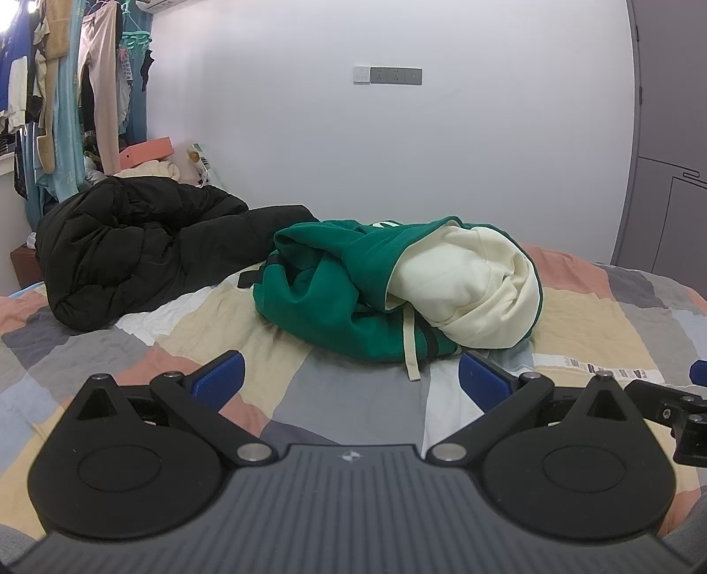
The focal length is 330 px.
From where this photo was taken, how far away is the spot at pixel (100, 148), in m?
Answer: 1.003
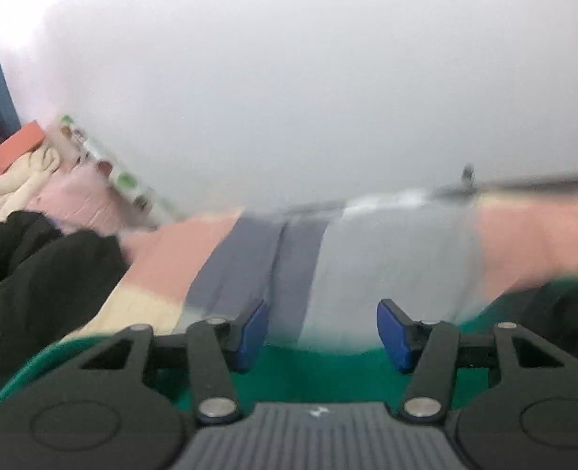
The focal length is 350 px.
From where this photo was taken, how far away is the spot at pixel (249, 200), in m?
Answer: 1.592
